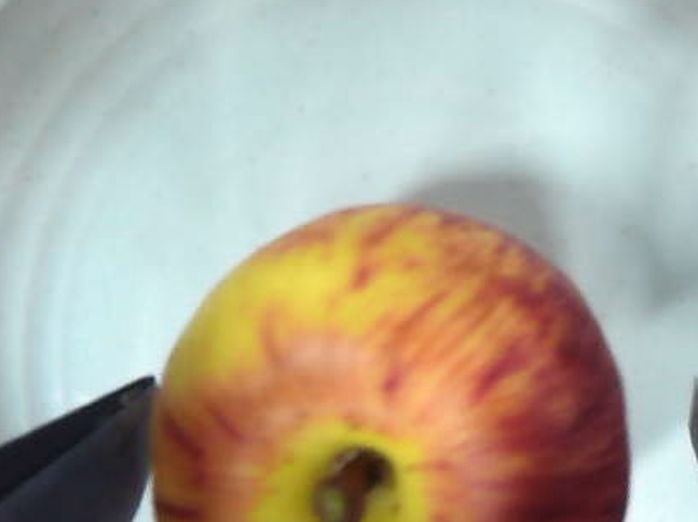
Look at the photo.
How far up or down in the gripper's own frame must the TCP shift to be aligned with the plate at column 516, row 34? 5.8 cm up
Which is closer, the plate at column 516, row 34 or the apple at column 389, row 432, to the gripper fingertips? apple
